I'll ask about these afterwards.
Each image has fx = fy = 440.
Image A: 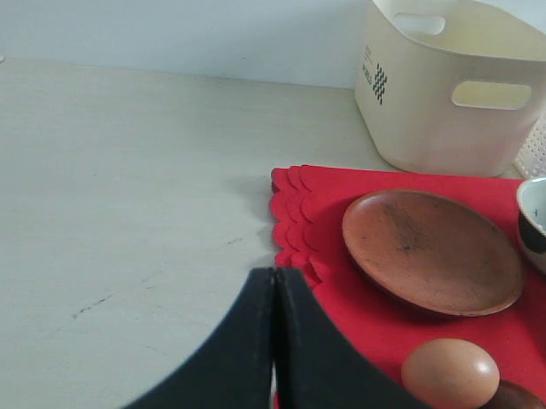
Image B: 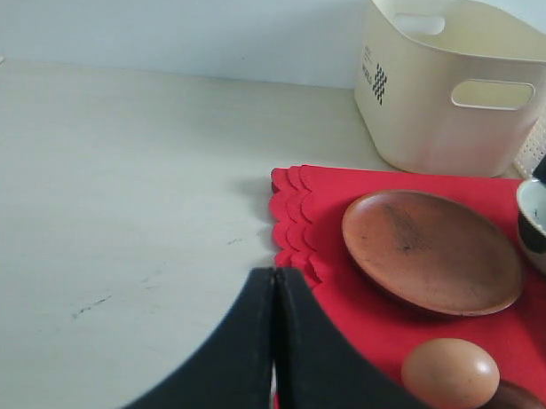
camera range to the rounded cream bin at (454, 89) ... 41 cm
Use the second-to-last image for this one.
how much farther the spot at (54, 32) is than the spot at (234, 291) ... 27 cm
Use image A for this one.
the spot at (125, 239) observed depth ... 37 cm
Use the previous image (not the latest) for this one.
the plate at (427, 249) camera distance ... 38 cm
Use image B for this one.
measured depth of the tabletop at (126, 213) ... 40 cm
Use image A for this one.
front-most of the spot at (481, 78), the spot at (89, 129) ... The spot at (481, 78)
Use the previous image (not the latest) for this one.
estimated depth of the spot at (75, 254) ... 35 cm
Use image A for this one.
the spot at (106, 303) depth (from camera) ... 32 cm
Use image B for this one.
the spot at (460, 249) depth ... 38 cm
